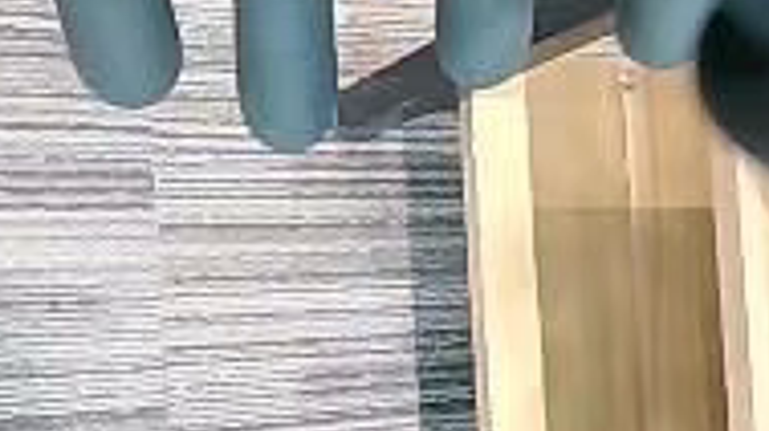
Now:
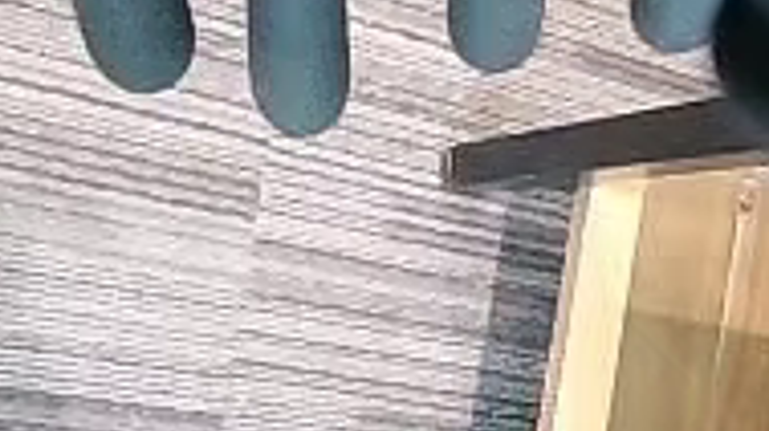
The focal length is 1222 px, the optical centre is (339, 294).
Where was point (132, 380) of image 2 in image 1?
[67, 390]
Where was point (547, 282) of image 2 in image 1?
[454, 208]
